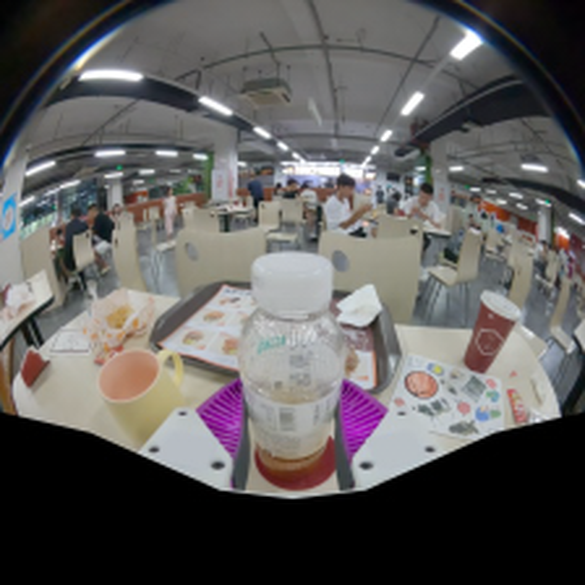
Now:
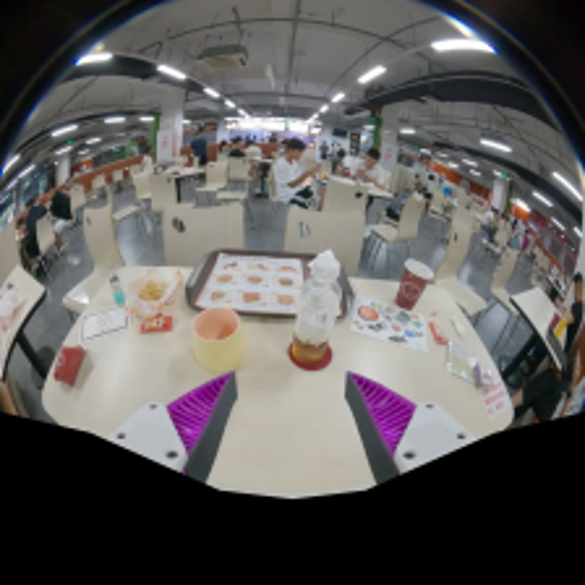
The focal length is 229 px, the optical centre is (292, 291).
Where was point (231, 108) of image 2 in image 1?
[285, 151]
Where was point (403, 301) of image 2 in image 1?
[475, 360]
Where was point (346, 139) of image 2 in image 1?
[400, 184]
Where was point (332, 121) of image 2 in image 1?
[385, 164]
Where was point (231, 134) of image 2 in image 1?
[287, 178]
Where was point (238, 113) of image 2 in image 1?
[293, 157]
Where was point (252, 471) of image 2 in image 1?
out of view
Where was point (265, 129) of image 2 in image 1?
[321, 174]
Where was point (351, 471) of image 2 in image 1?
out of view
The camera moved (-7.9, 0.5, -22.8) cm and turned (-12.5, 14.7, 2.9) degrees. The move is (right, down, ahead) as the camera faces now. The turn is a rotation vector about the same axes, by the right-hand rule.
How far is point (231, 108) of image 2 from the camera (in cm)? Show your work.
In image 1: (285, 151)
Lens distortion: too large to triangulate
Depth by eye ~ 533.8 cm
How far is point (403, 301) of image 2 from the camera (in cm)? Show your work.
In image 1: (475, 360)
Lens distortion: too large to triangulate
Depth by eye ~ 59.1 cm
